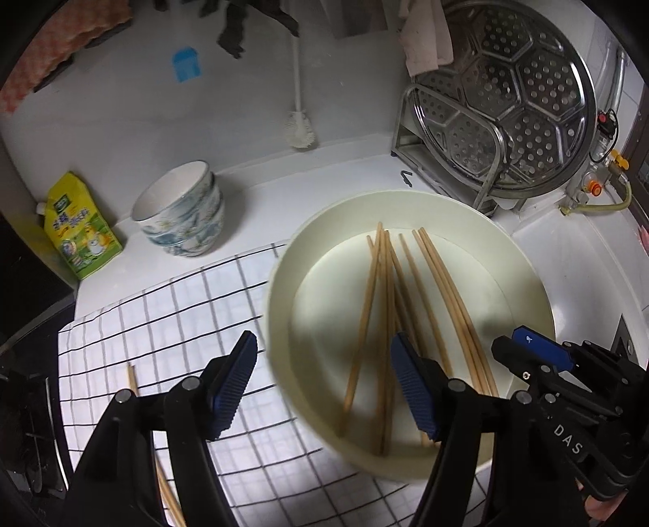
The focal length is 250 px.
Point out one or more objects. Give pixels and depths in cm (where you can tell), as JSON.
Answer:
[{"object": "yellow pouch", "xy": [81, 227]}, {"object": "round cream basin", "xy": [409, 202], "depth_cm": 27.7}, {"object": "perforated steamer tray", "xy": [507, 101]}, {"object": "white brush", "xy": [301, 122], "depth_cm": 33.2}]

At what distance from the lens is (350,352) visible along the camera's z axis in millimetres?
228

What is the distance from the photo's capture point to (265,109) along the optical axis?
30.8 cm

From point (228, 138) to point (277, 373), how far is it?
0.34 metres

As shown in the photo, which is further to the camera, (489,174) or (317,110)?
(317,110)

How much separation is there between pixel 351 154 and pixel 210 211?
288 millimetres

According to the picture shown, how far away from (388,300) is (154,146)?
0.38 meters

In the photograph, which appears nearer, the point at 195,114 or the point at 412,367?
the point at 412,367

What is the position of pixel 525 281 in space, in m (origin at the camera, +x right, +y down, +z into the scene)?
(0.236, 0.012, 0.221)

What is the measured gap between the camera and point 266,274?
0.973 feet

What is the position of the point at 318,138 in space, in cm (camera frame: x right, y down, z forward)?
(-0.9, -22.8, 38.4)

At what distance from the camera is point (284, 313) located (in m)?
0.23

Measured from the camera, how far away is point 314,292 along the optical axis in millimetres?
262

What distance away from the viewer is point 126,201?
304 millimetres

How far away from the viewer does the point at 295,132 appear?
0.34 m

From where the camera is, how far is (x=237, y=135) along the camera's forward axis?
0.32 m

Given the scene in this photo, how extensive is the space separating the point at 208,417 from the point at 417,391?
74 millimetres

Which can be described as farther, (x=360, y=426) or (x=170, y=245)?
(x=170, y=245)
